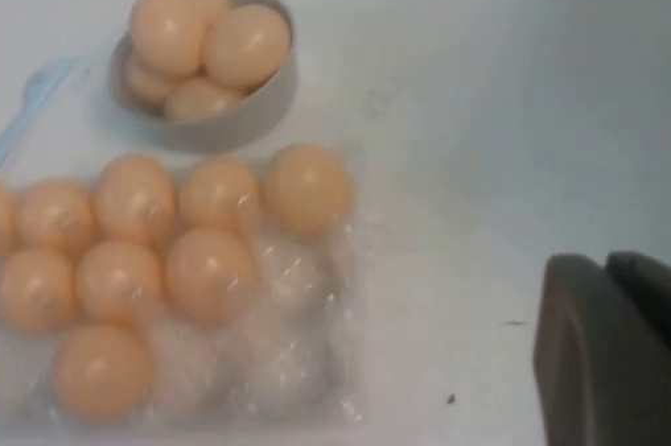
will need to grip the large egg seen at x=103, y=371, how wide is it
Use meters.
It measures about 0.043 m.
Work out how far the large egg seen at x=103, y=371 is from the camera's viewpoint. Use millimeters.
343 mm, roughly.
